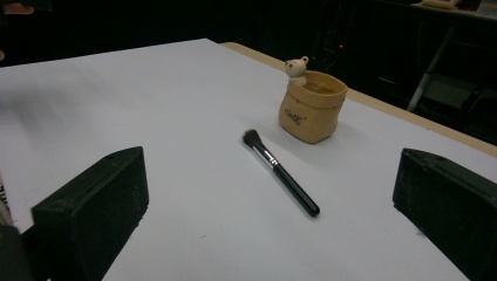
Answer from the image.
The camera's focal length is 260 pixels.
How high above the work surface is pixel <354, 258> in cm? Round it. about 0 centimetres
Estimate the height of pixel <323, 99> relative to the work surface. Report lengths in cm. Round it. about 7 centimetres
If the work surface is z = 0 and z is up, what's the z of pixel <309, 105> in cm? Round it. about 6 centimetres
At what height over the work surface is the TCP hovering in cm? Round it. about 14 centimetres
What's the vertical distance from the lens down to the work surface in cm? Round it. about 21 centimetres
